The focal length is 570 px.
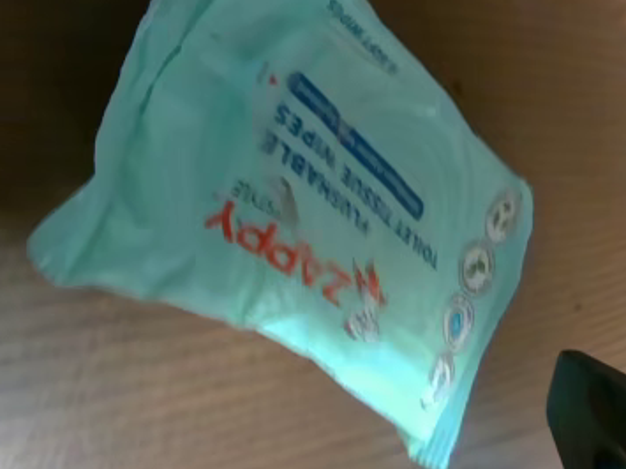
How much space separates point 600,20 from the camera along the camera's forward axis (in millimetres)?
220

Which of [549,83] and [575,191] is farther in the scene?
[575,191]

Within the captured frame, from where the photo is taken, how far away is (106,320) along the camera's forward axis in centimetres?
11.6

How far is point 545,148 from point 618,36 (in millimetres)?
61

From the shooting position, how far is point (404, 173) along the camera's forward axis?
0.123 meters

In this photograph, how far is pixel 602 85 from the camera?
22.9 cm

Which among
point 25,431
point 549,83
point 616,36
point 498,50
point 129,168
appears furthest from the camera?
point 616,36

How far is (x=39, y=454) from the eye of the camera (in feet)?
0.369

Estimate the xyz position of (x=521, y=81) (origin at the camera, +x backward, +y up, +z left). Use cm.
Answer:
(-19.5, 5.1, -6.8)

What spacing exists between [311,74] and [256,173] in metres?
0.021

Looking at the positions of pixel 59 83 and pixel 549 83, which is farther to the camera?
pixel 549 83

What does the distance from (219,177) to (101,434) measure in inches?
2.60

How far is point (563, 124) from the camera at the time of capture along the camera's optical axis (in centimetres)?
21.7

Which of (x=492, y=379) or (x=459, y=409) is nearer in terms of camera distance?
(x=459, y=409)

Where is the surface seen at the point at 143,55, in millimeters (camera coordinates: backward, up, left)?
(-84, 27, 26)

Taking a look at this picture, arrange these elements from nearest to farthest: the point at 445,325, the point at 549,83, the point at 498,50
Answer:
the point at 445,325, the point at 498,50, the point at 549,83

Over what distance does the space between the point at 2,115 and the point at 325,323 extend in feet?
0.235

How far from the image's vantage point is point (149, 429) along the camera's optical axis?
0.128 meters

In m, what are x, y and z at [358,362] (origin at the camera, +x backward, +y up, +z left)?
(-0.124, -0.027, -0.009)

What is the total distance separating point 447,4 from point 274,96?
0.295ft

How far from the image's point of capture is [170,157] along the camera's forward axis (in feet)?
0.290

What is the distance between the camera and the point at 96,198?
0.268ft
